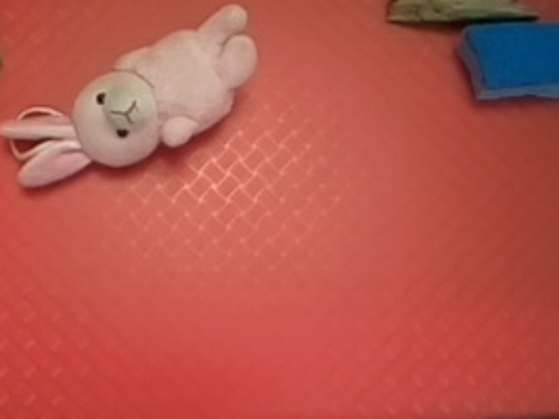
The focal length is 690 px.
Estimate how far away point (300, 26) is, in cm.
30.4
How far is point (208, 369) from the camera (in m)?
0.29
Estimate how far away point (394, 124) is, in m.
0.30
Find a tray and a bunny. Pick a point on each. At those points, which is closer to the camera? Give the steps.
Tray: at (382, 262), depth ≈ 29.5 cm
Bunny: at (168, 93), depth ≈ 26.6 cm
Depths: 26.6 < 29.5
Closer to the camera: bunny
